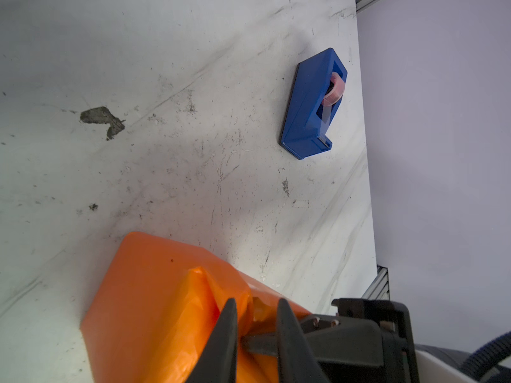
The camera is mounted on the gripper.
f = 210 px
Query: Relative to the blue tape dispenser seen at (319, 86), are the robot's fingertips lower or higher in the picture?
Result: lower
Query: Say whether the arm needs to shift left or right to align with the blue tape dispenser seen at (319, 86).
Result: right
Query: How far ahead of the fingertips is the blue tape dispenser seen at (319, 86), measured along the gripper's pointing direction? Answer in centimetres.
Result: 29.8 centimetres
